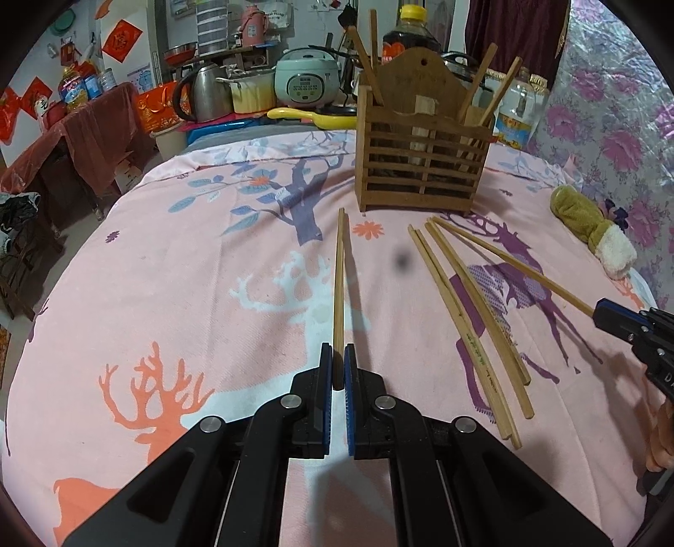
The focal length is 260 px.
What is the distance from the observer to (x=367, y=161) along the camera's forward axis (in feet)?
0.786

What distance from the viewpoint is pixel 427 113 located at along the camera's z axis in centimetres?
21.1

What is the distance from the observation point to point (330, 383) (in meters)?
0.092

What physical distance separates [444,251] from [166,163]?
1.717ft

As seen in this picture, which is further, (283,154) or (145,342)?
(283,154)

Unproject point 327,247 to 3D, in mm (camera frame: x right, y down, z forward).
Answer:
(-10, -35, 230)

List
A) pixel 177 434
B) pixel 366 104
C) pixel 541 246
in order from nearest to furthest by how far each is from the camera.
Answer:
pixel 177 434
pixel 366 104
pixel 541 246

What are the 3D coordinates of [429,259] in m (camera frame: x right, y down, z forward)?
(0.080, -0.024, 0.220)

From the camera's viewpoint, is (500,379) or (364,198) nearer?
(500,379)

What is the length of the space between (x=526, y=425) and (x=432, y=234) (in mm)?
199

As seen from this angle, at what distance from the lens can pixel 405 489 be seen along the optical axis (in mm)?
45

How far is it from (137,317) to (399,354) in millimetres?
209

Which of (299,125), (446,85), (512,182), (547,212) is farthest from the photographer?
(299,125)

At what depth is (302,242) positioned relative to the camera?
232 mm

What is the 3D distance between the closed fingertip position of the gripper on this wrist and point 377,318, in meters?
0.059

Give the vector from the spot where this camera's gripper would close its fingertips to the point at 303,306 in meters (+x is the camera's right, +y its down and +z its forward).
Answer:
(-0.025, -0.020, 0.055)

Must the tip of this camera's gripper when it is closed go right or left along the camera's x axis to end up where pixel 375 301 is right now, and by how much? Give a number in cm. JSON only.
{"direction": "right", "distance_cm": 2.8}

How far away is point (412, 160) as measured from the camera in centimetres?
24.2

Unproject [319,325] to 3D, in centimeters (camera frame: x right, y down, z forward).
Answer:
(-1.3, 2.7, 17.6)

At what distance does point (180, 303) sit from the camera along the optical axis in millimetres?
181

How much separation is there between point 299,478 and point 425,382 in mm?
95

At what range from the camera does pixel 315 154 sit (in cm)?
38.9

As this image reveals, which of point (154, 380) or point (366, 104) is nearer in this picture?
point (154, 380)

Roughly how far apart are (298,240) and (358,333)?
109mm

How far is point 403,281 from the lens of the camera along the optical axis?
20.6 cm

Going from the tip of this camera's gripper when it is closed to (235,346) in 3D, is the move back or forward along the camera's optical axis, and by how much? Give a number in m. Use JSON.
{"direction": "forward", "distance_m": 0.030}

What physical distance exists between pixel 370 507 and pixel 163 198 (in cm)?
42.4
